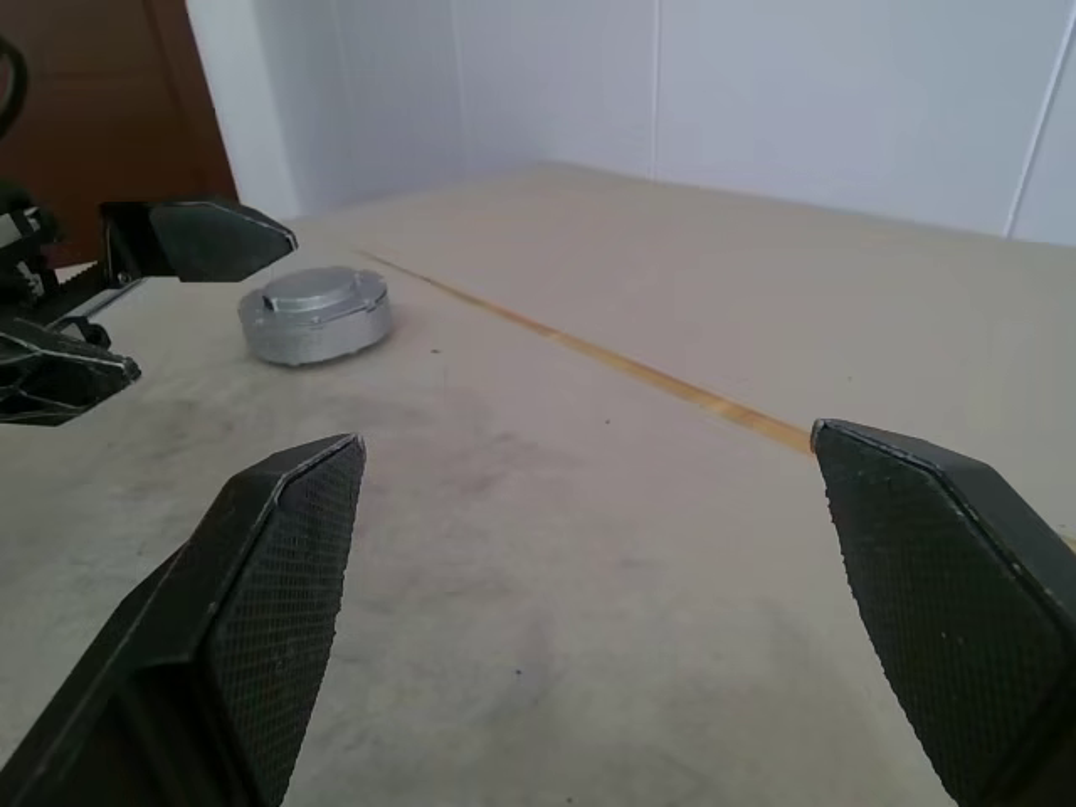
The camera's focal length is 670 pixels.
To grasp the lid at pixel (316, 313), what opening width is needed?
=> 0.082 metres
